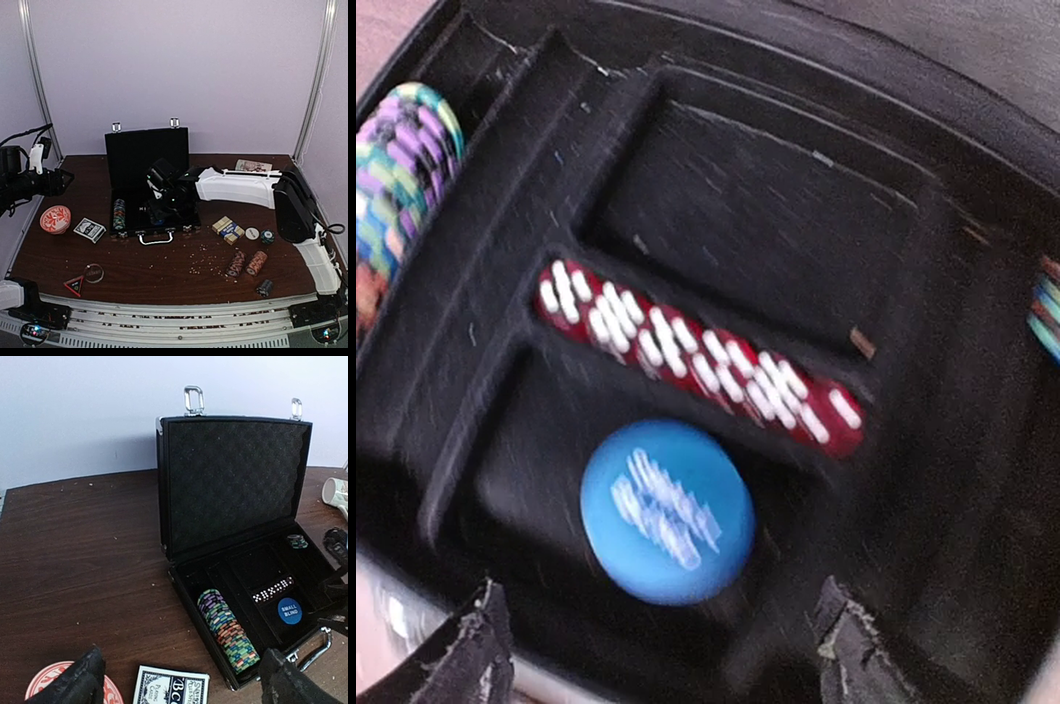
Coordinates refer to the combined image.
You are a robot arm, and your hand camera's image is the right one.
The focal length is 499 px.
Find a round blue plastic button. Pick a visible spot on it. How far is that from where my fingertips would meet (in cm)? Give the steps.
Where the fingertips would meet: at (664, 614), depth: about 9.2 cm
Round blue plastic button: at (668, 509), depth: about 13.6 cm
Ahead = object depth - fingertip depth = 13.6 - 9.2 = 4.4 cm
Right of the fingertips: about 0.2 cm
Down from the fingertips: about -0.9 cm
Total distance = sqrt(ahead^2 + right^2 + down^2) = sqrt(4.4^2 + 0.2^2 + (-0.9)^2) = 4.5 cm
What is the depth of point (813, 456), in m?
0.126
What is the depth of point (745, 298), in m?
0.150
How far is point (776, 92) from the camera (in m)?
0.142
